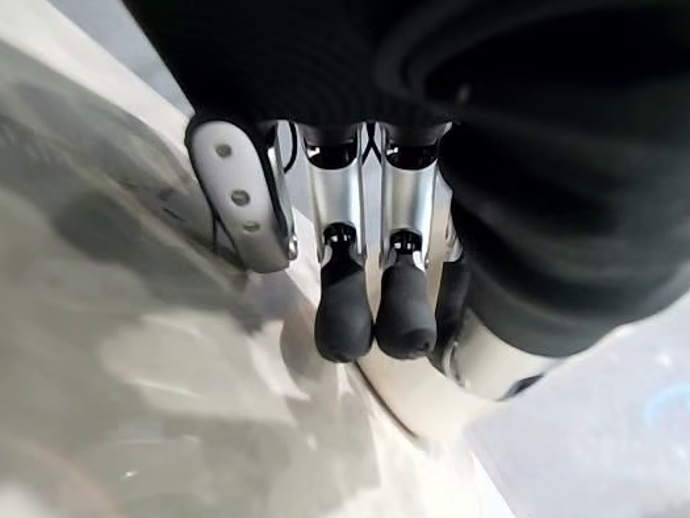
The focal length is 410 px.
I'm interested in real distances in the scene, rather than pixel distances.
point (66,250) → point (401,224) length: 92 millimeters
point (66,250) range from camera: 90 millimeters
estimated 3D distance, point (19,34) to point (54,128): 53 millimeters
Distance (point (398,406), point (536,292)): 135 millimeters
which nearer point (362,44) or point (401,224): point (362,44)
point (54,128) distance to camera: 126 millimeters
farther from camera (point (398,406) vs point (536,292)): point (398,406)
